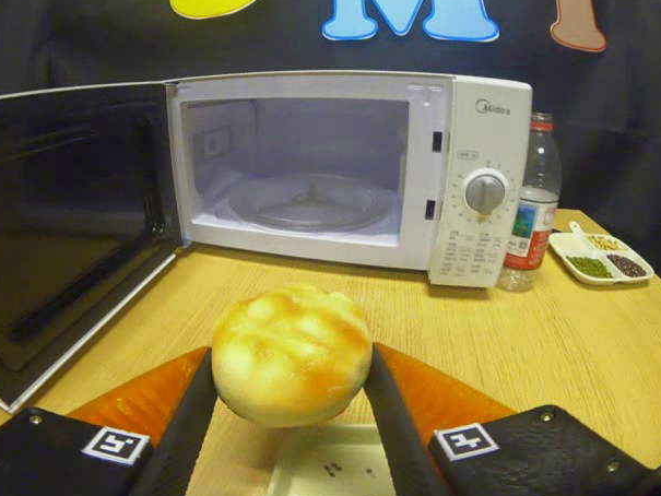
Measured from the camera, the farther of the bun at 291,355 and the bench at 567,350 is the bench.
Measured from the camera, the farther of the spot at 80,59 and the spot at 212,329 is the spot at 80,59.
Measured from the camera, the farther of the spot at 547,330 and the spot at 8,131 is the spot at 547,330.
